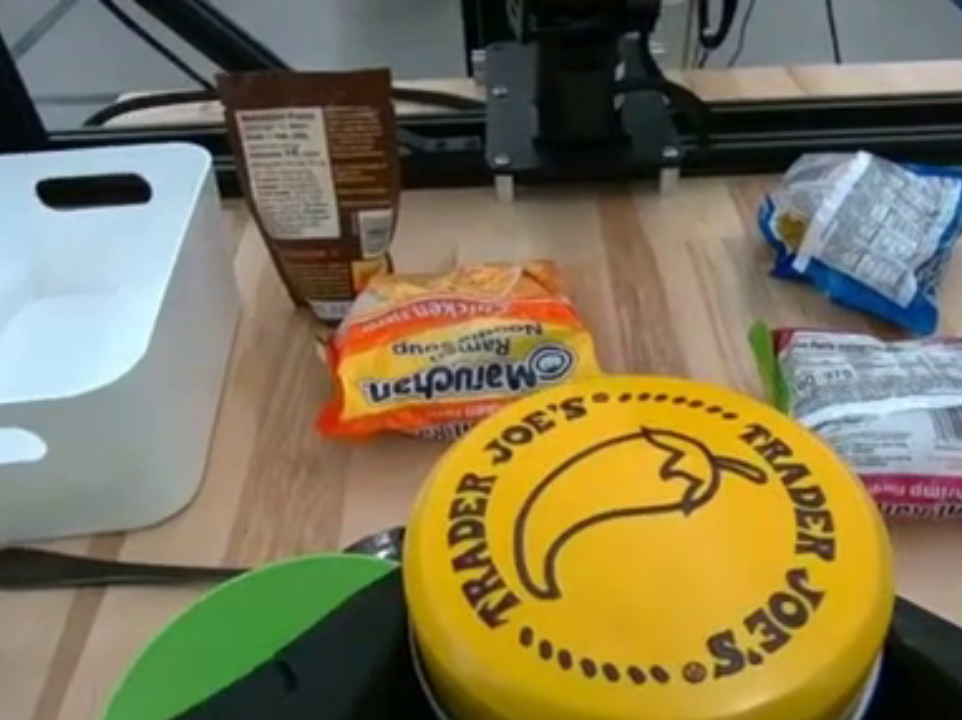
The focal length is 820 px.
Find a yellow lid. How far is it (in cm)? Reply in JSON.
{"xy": [643, 592], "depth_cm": 7.4}
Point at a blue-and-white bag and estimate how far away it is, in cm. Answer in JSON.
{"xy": [857, 215], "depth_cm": 41.7}
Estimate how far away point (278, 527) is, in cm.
34.7
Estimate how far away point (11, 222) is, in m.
0.424
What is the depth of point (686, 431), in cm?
8.9
